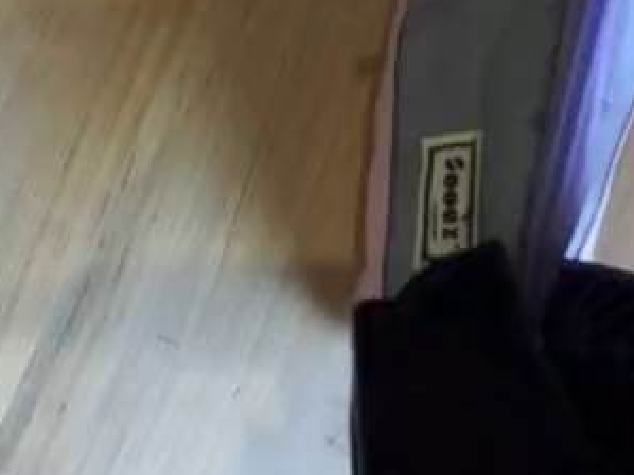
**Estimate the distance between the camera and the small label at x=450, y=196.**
8.4 inches.

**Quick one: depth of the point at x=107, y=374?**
10.4 inches.

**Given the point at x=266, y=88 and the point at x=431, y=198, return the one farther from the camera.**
The point at x=266, y=88.

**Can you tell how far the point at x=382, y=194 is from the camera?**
9.2 inches.

